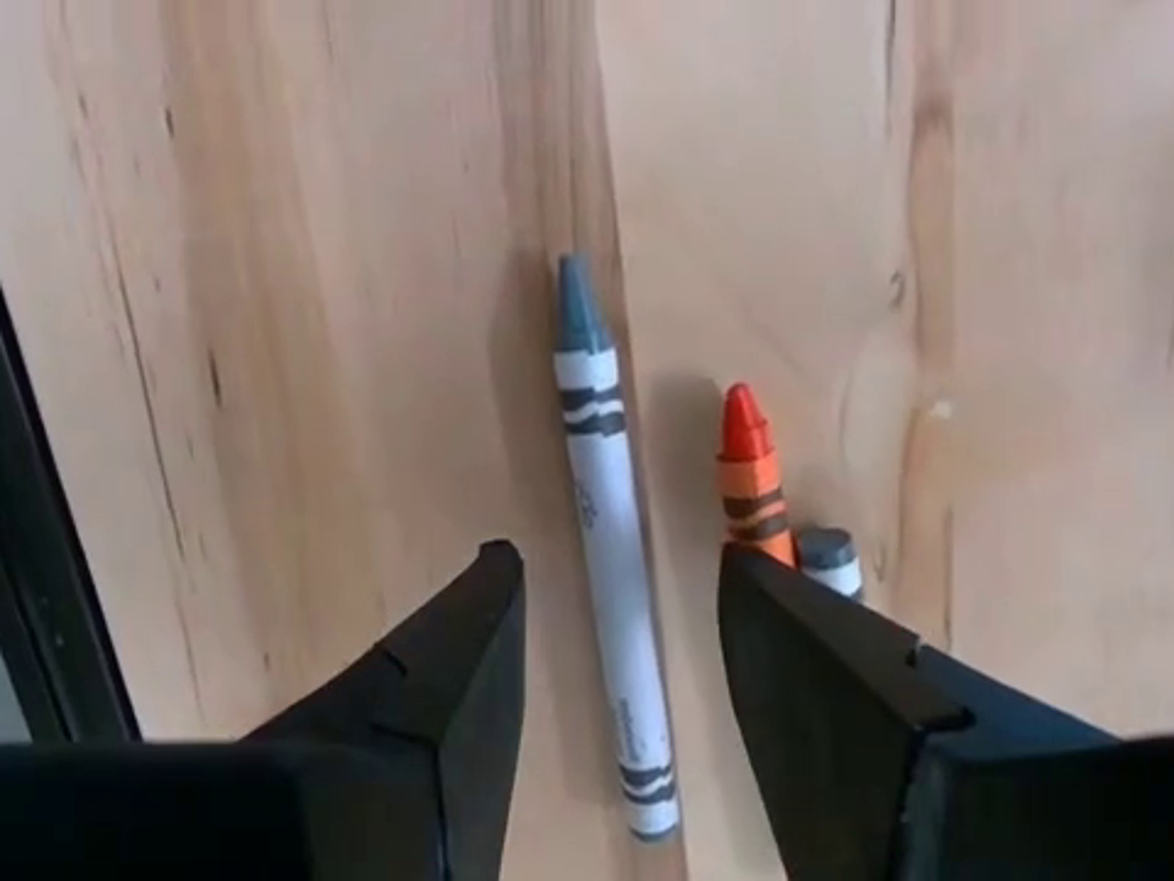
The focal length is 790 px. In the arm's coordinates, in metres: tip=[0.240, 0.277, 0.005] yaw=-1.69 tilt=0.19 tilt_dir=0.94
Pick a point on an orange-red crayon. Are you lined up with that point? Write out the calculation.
Orange-red crayon: at (747, 461)
Going straight down, the gripper lands at: (639, 557)
Gap right in the image ~ 0.014 m
Gap up in the image ~ 0.015 m
Image right, in the arm's axes = (cos(yaw), sin(yaw)) = (cos(-1.69), sin(-1.69)) = (-0.119, -0.993)
Image up, in the arm's axes = (-sin(yaw), cos(yaw)) = (0.993, -0.119)
Move = gap right * image right + gap up * image up = 0.014 * (-0.119, -0.993) + 0.015 * (0.993, -0.119) = (0.013, -0.016) m
New position = tip + move = (0.240, 0.277) + (0.013, -0.016) = (0.253, 0.261) m
Distance to move = sqrt(0.013**2 + (-0.016)**2) = 0.021 m
Lined up (within 0.02 m)? 0.021 >= 0.02, so no
